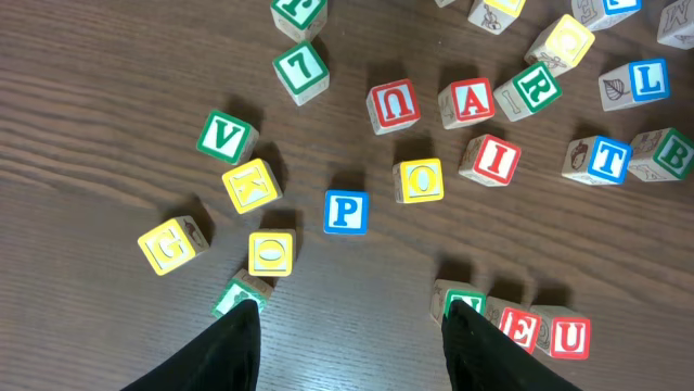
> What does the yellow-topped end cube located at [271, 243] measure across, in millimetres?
31 mm
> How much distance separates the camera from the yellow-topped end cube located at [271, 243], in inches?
9.6 in
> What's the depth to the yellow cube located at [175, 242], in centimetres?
24.0 cm
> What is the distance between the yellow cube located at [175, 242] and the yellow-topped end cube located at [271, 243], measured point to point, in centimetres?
6.5 cm
